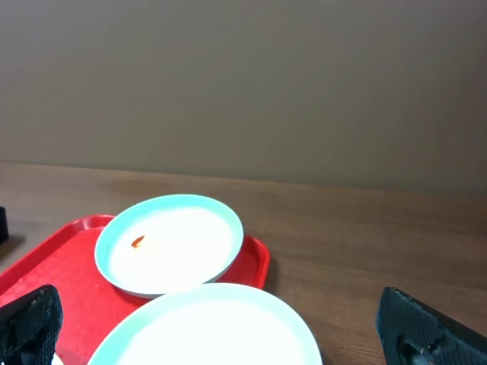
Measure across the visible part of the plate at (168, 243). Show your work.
Physical span ≈ 17.8 cm
Edges: (96, 259), (241, 230)
Span in pixels = sqrt((241 - 96)^2 + (259 - 230)^2) = 148 px
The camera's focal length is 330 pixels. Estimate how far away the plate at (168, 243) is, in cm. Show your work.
Distance = focal length * physical span / span in pixels = 330 * 17.8 / 148 = 39.7 cm
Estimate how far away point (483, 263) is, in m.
0.39
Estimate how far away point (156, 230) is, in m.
0.45
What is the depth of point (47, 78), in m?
0.67
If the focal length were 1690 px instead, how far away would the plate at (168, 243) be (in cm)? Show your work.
Distance = focal length * physical span / span in pixels = 1690 * 17.8 / 148 = 203.3 cm
